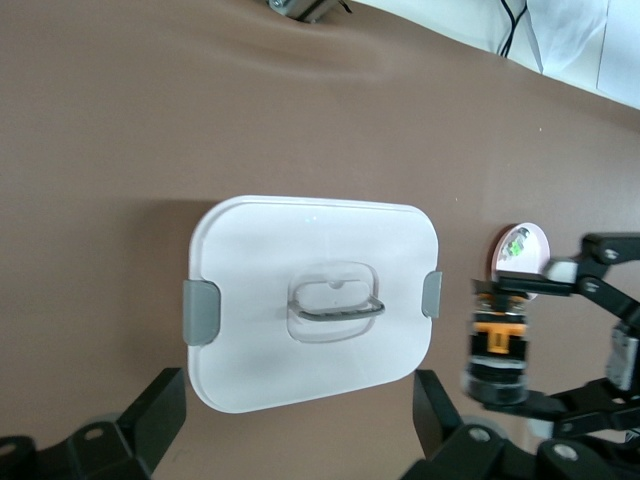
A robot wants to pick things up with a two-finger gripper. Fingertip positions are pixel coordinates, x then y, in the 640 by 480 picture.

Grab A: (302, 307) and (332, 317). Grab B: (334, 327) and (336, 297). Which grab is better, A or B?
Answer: B

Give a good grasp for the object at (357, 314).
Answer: [[338, 324], [340, 300]]

